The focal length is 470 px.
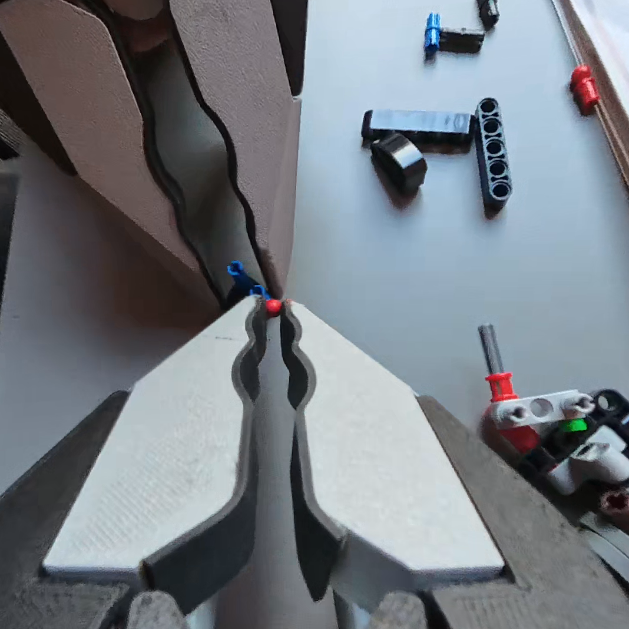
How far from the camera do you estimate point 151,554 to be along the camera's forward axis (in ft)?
0.201

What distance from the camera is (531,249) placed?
0.558 ft

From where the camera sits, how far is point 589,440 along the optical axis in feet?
0.468

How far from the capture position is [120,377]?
0.562ft

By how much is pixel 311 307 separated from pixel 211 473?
0.102 metres

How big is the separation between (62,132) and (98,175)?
0.013 meters

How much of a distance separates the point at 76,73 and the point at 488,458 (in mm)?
131

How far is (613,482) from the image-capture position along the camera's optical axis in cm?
12.8

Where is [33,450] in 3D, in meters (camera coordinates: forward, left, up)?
(0.166, 0.107, -0.052)

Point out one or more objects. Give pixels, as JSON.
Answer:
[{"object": "red pin", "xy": [272, 306]}]

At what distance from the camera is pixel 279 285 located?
16.4cm

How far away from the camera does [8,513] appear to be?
6.5cm

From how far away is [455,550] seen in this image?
0.066 m

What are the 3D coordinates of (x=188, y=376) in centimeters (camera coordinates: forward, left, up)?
(9.8, 2.8, -1.3)
